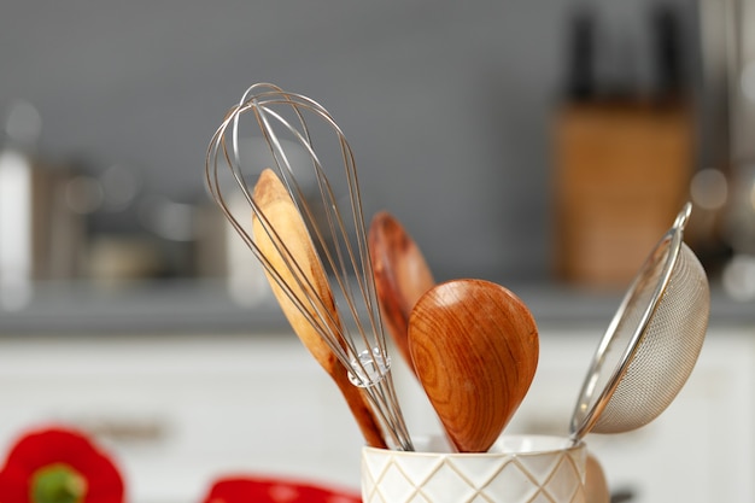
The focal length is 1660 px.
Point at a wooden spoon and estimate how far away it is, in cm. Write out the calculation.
Pixel: (305, 290)
Edge pixels: (259, 176), (375, 446)
Apparent size = √((375 - 259)² + (446 - 176)²) = 294 px
True size ≈ 12.5 cm
Depth = focal length × true size / apparent size = 1660 × 12.5 / 294 = 70.6 cm
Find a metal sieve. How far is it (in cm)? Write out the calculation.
Pixel: (648, 340)
Edge pixels: (604, 432), (691, 205)
Apparent size = √((691 - 604)² + (432 - 205)²) = 243 px
True size ≈ 10.5 cm
Depth = focal length × true size / apparent size = 1660 × 10.5 / 243 = 71.7 cm
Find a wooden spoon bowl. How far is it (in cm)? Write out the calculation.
Pixel: (473, 357)
Edge pixels: (466, 280), (481, 451)
Apparent size = √((481 - 466)² + (451 - 280)²) = 172 px
True size ≈ 7.0 cm
Depth = focal length × true size / apparent size = 1660 × 7.0 / 172 = 67.6 cm
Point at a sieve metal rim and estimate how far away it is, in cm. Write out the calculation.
Pixel: (622, 364)
Edge pixels: (574, 439), (690, 203)
Apparent size = √((690 - 574)² + (439 - 203)²) = 263 px
True size ≈ 11.4 cm
Depth = focal length × true size / apparent size = 1660 × 11.4 / 263 = 72.0 cm
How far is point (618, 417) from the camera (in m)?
0.731
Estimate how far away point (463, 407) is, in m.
0.685
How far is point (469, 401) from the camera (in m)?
0.682
